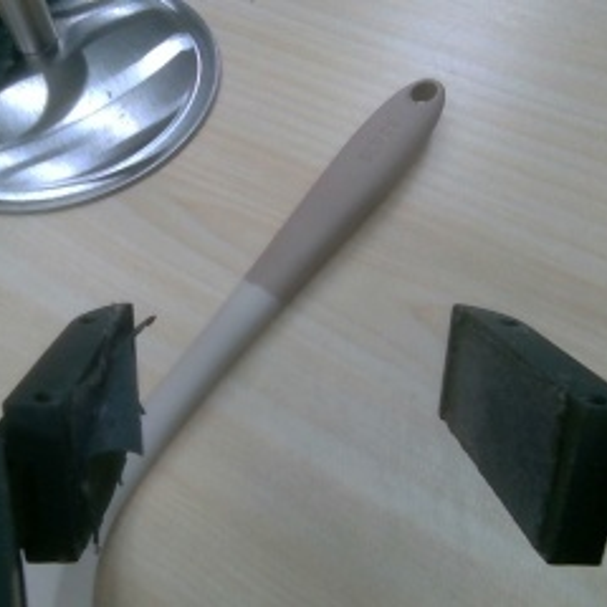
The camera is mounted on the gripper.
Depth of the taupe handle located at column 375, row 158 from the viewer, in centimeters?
Close to 20.3 centimeters.
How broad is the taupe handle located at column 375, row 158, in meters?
Something like 0.021 meters.
